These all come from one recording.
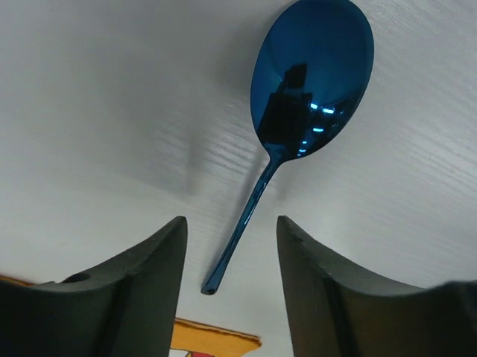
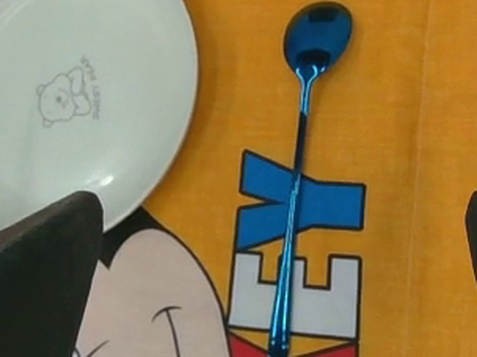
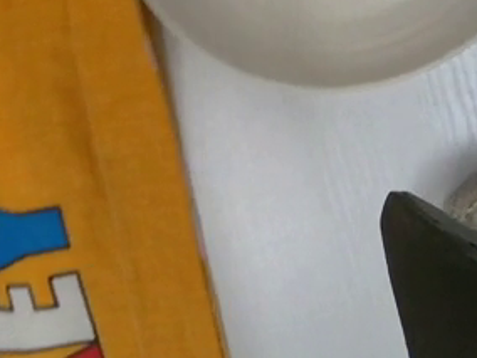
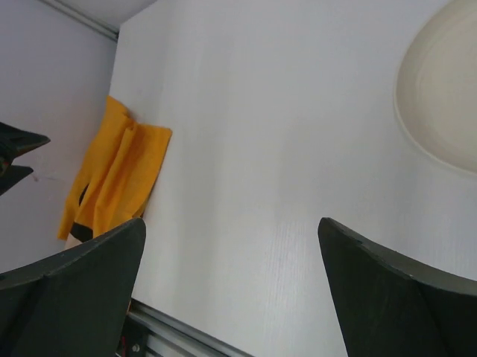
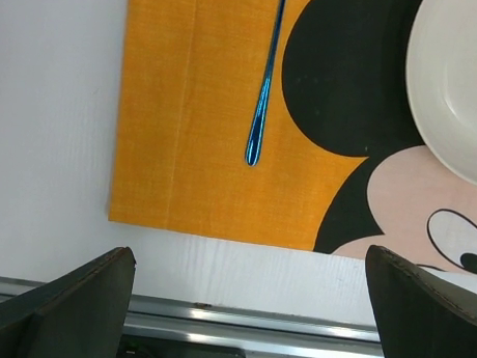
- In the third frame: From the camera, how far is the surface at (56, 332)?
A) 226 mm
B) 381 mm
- B
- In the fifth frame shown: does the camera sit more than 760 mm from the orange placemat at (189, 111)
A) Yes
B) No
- B
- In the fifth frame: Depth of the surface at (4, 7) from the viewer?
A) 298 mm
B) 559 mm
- A
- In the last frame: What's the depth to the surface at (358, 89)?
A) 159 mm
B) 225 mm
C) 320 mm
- C
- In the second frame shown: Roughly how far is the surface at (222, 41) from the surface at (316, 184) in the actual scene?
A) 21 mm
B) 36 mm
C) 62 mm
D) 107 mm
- D
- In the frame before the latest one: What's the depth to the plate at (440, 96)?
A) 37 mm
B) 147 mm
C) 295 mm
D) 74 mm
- C
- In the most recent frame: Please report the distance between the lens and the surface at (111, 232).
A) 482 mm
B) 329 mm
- B
